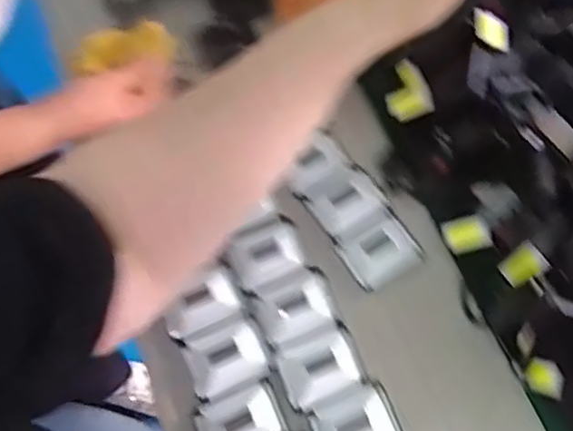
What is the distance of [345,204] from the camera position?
714 millimetres

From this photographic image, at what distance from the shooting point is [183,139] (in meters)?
0.385

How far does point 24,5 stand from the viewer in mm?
652

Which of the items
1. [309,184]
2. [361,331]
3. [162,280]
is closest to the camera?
[162,280]

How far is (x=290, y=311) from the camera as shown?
66.8 centimetres

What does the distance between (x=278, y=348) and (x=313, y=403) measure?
0.067m

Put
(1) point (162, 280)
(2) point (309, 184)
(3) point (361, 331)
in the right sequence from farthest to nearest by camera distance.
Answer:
(2) point (309, 184) > (3) point (361, 331) > (1) point (162, 280)

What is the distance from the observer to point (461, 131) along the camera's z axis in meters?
0.697

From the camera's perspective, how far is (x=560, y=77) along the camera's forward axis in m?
0.714

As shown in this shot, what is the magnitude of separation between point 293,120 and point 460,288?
1.140ft

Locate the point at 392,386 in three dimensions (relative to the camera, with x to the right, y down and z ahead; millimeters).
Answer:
(106, 172, 629)

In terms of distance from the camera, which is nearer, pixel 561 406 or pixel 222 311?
pixel 561 406

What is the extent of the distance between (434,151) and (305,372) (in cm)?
28.8

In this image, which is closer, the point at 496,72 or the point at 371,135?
the point at 496,72

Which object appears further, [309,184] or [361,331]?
[309,184]

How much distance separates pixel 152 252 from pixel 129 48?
1.265ft

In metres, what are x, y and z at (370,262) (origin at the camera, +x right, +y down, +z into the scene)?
(0.091, 0.051, 0.681)

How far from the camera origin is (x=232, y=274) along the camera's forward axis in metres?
0.699

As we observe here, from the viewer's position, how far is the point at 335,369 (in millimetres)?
635

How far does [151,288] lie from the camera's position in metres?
0.393

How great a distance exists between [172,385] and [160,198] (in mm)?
376

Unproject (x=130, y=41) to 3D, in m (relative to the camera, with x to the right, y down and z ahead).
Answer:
(-0.163, -0.185, 0.712)

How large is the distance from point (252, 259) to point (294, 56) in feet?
1.114
